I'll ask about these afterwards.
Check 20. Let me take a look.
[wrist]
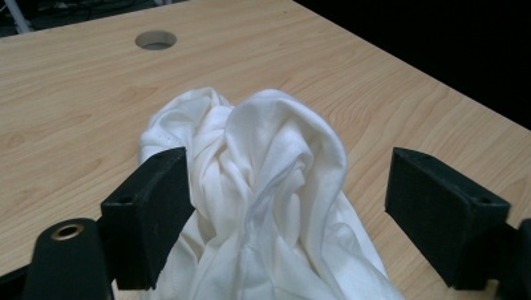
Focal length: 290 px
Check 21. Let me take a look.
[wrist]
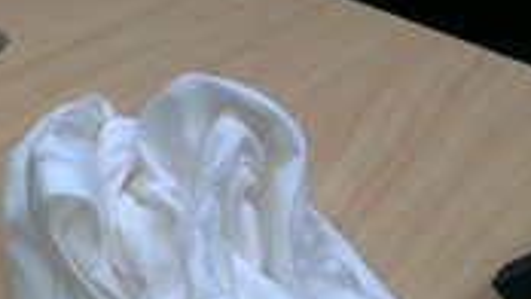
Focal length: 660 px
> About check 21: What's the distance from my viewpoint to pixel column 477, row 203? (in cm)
36.1 cm.
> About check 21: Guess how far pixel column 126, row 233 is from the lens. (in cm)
25.7 cm.
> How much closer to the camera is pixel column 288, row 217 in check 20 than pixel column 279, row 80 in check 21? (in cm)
30.3 cm.
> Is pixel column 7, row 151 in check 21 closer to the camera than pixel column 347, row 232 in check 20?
No.
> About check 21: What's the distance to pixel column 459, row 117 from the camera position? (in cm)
42.8 cm.
